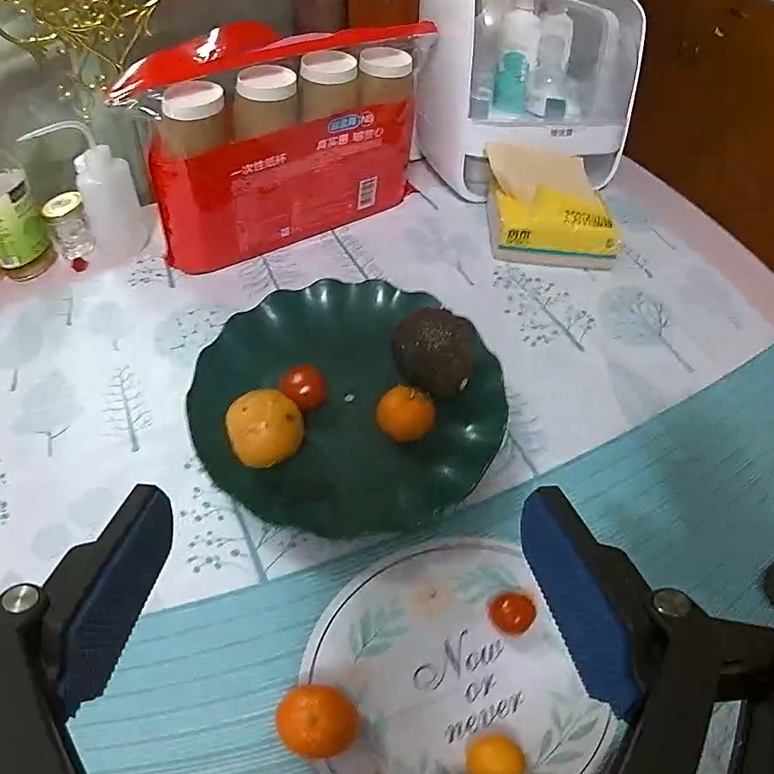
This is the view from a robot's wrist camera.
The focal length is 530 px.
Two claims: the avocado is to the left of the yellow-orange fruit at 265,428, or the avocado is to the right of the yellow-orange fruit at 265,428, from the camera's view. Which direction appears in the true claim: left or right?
right
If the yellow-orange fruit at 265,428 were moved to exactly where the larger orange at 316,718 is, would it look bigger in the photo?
yes
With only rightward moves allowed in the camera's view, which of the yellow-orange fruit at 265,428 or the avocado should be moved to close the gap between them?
the yellow-orange fruit
